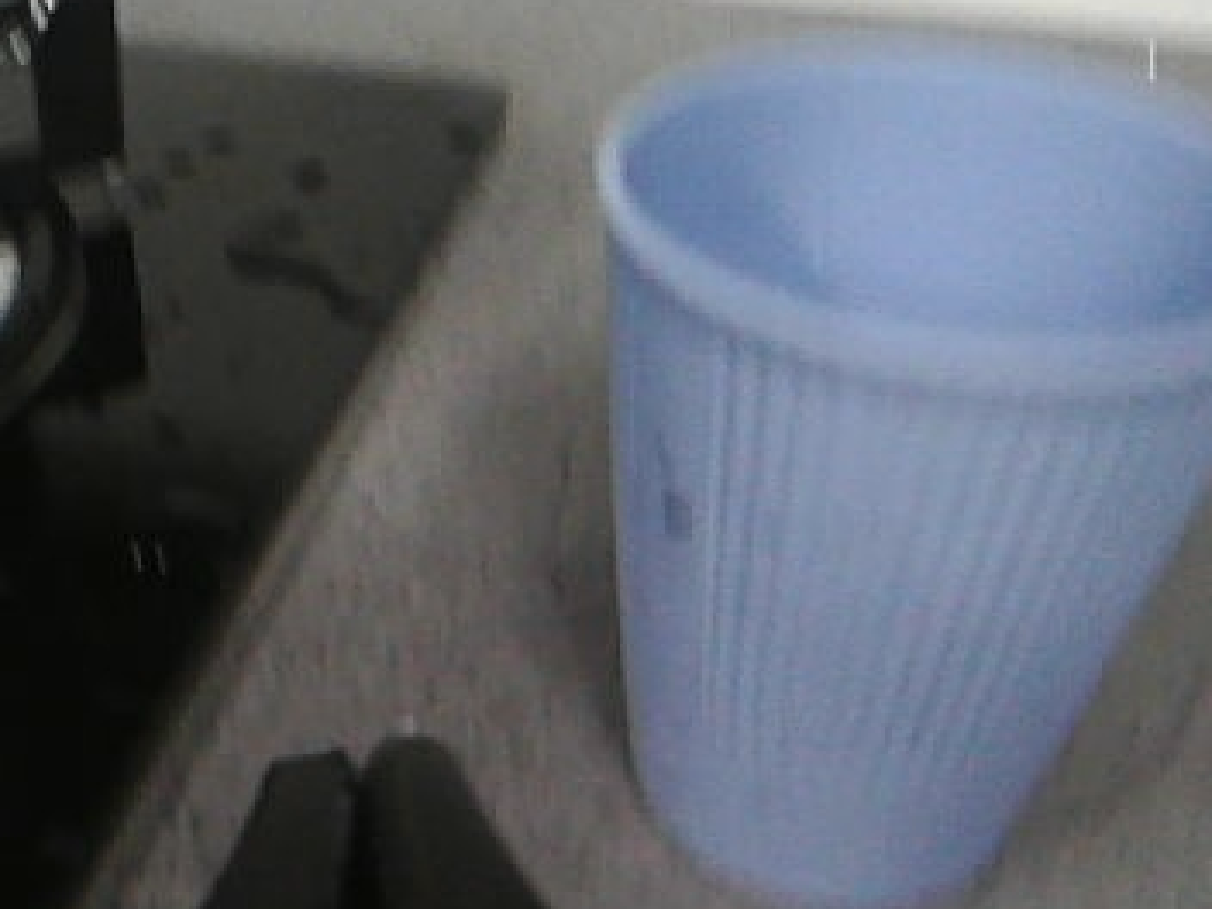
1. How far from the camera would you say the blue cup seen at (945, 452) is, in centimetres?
18.3
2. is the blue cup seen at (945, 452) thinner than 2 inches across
No.
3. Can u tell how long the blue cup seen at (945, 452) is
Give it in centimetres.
11.7
